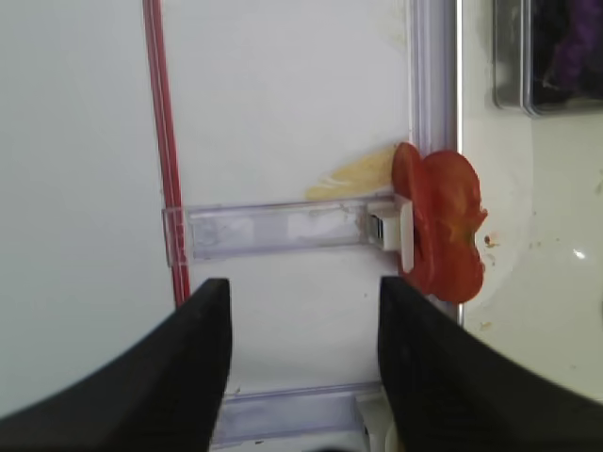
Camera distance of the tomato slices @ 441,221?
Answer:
27.1 centimeters.
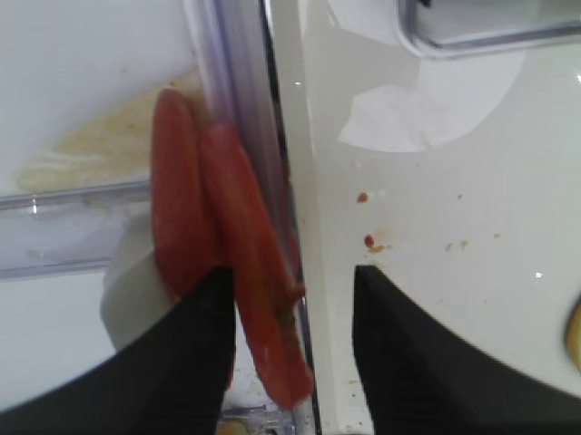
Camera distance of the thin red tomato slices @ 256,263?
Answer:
11.0 centimeters.
